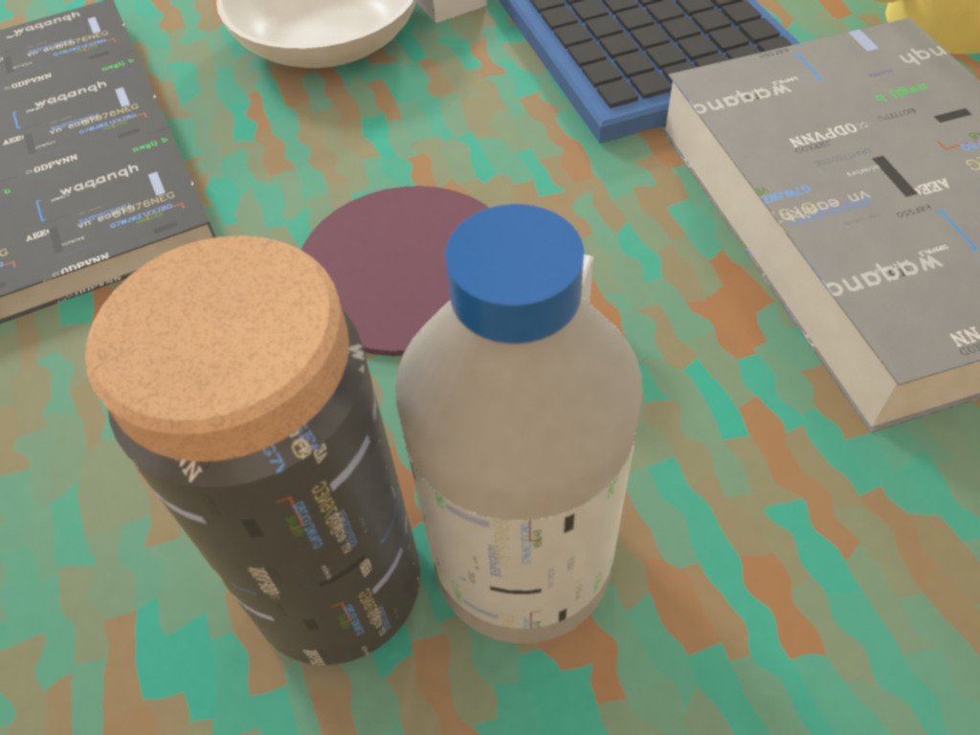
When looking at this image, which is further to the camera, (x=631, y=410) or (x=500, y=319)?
(x=631, y=410)

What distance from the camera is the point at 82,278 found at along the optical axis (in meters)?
0.394

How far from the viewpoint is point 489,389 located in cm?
19.6

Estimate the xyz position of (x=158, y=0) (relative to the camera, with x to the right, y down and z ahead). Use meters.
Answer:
(-0.211, -0.234, 0.546)

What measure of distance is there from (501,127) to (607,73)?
0.062 meters

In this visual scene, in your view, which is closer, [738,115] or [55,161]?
[738,115]

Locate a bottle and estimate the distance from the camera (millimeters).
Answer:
(520,428), 198 millimeters

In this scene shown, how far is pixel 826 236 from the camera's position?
0.354 meters

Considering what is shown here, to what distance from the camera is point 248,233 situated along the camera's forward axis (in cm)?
41.7

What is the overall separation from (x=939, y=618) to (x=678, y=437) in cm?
10.8

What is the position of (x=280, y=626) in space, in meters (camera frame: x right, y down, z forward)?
(-0.063, 0.078, 0.258)

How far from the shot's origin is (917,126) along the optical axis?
15.44 inches

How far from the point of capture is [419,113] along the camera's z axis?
46.7 cm

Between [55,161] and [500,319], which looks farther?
[55,161]

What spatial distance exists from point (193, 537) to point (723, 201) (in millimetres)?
292

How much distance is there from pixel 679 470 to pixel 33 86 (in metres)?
0.403

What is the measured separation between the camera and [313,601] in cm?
24.2

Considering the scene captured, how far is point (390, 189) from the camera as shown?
42.6 centimetres
